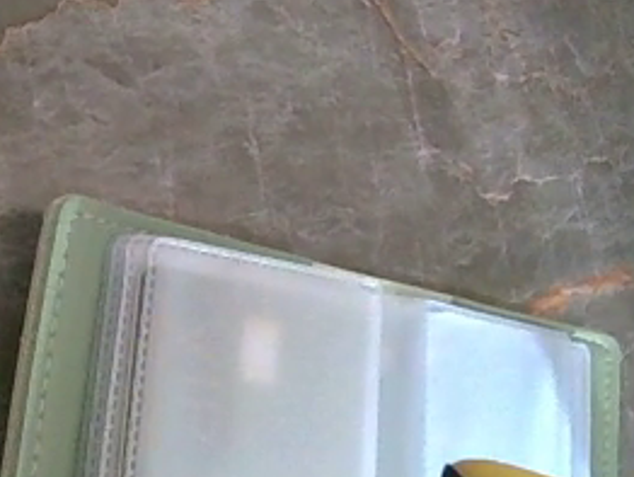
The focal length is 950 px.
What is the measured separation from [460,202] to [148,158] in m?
0.087

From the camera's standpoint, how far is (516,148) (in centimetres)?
24.5

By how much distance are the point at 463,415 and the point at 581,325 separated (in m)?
0.067

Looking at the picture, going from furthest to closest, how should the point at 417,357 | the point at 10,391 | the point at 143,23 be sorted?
the point at 417,357 > the point at 143,23 > the point at 10,391

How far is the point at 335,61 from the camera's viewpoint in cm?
20.2

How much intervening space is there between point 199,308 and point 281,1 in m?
0.072

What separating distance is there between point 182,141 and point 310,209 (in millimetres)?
33

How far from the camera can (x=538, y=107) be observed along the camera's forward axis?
0.254 metres

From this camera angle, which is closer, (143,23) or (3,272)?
(3,272)

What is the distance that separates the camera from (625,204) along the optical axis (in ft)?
0.914

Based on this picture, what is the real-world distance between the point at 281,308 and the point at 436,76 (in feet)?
0.276

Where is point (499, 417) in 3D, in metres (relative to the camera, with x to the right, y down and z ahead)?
(0.037, 0.037, 0.211)

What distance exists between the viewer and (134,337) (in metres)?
0.146

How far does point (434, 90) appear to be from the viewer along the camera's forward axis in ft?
0.736

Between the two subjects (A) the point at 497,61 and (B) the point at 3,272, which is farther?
(A) the point at 497,61

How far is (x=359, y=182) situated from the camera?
20.2 centimetres

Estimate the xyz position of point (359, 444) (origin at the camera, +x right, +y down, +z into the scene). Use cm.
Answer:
(0.7, 3.7, 17.9)

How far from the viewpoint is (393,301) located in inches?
7.50

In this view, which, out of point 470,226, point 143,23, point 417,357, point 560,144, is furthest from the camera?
point 560,144

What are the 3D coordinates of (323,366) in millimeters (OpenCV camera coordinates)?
(1, 23, 174)

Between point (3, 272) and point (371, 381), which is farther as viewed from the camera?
point (371, 381)

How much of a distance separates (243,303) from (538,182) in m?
0.114

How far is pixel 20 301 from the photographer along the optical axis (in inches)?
5.69
